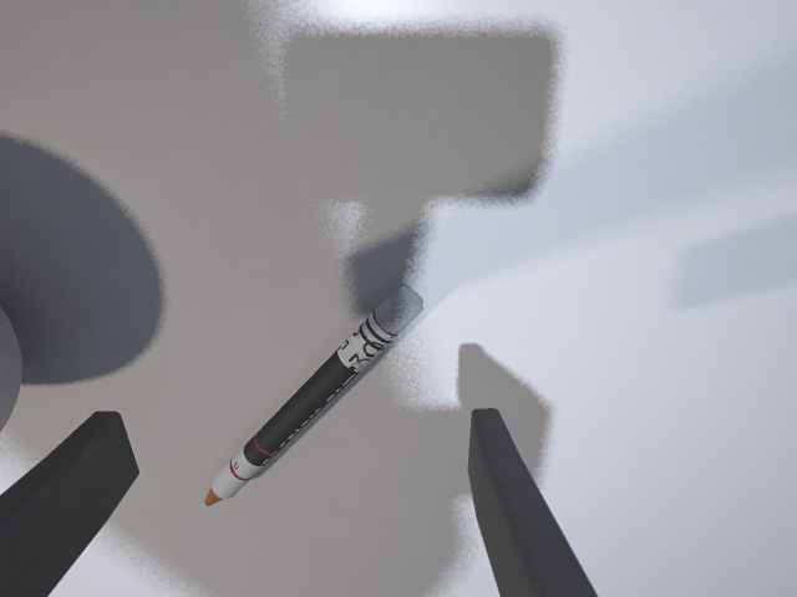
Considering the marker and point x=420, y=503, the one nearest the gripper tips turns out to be the marker.
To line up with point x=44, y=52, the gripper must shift left.
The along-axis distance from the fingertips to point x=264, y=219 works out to 47 millimeters.
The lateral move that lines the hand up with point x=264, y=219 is 16 millimeters to the left.
